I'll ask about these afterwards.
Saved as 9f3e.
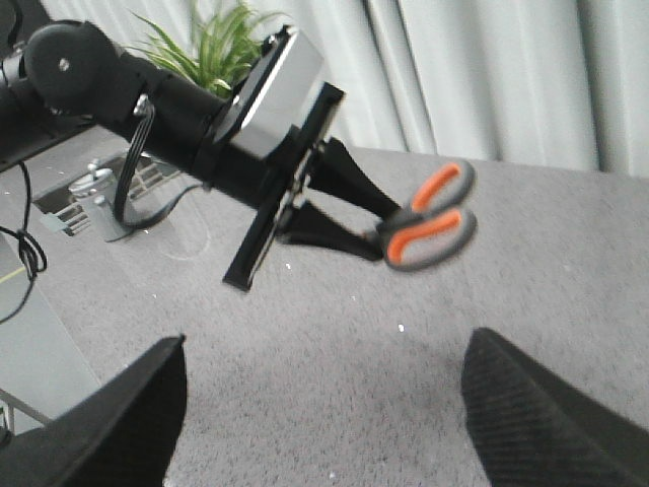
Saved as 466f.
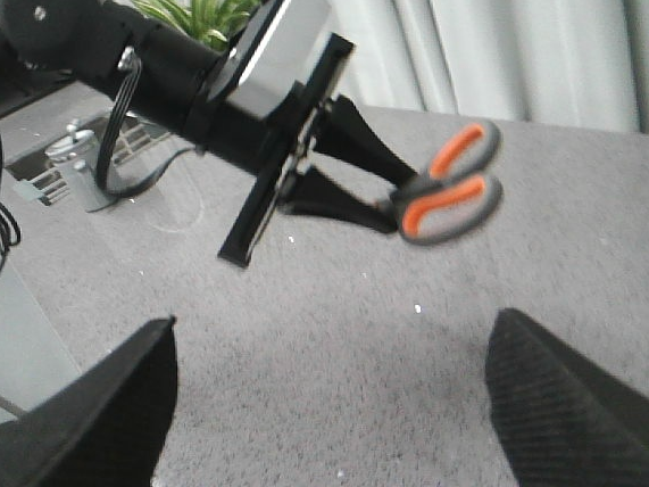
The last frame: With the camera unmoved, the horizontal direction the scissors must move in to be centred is left.
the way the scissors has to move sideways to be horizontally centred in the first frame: left.
